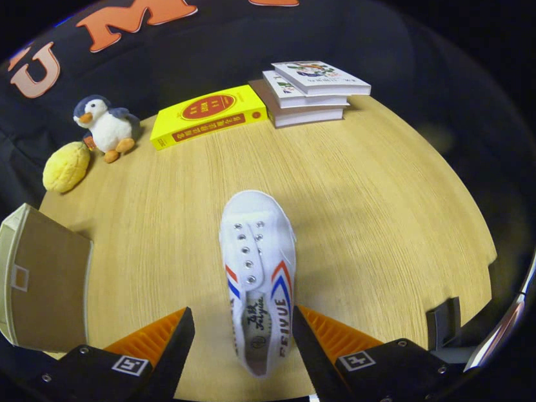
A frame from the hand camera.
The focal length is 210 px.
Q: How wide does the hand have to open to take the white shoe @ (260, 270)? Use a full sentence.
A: To grasp the white shoe @ (260, 270), the gripper must open about 65 mm.
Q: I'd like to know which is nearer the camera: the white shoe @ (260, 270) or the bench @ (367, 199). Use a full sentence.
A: Checking the white shoe @ (260, 270) against the bench @ (367, 199), the one with less depth is the white shoe.
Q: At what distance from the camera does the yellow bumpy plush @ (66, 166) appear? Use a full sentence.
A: The camera is separated from the yellow bumpy plush @ (66, 166) by 404 mm.
